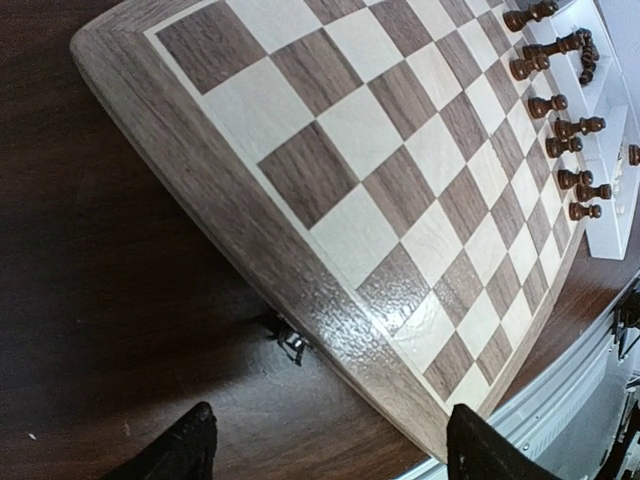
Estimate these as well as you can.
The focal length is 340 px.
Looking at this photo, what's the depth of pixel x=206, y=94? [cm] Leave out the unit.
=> 10.1
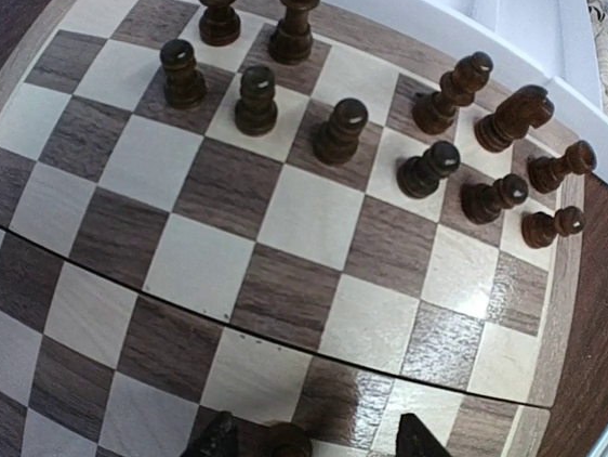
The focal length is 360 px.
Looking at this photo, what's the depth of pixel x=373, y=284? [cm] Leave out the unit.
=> 12.3
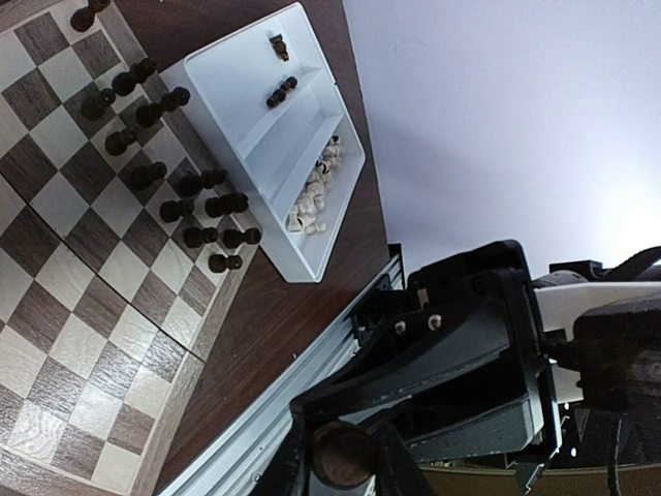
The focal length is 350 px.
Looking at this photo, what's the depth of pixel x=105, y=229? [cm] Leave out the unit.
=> 18.4
